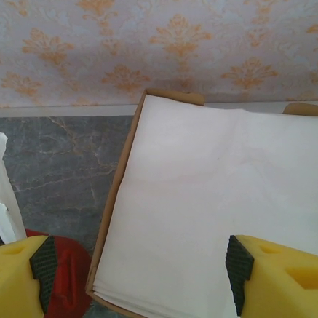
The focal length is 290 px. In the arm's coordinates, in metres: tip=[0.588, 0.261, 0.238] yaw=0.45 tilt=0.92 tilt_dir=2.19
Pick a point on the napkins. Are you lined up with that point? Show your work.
Napkins: at (231, 187)
Where the gripper would land, going straight down: (183, 266)
Error right in the image ≈ 0.048 m
Error up in the image ≈ 0.067 m
Image right, in the arm's axes = (cos(yaw), sin(yaw)) = (cos(0.45), sin(0.45)) = (0.900, 0.435)
Image up, in the arm's axes = (-sin(yaw), cos(yaw)) = (-0.435, 0.900)
Move = error right × image right + error up × image up = 0.048 × (0.900, 0.435) + 0.067 × (-0.435, 0.900) = (0.014, 0.081) m
New position = tip + move = (0.588, 0.261) + (0.014, 0.081) = (0.602, 0.342) m
Distance to move = √(0.014² + 0.081²) = 0.082 m
Lined up (within 0.02 m)? 0.082 ≥ 0.02, so no
